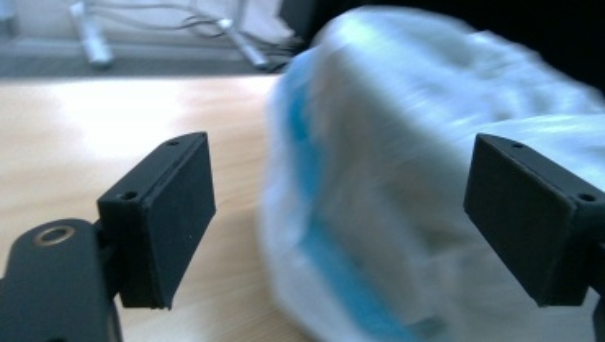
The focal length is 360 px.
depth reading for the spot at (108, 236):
2.9 inches.
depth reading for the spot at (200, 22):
82.1 inches.
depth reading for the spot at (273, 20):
98.7 inches.
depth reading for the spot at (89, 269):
2.5 inches.
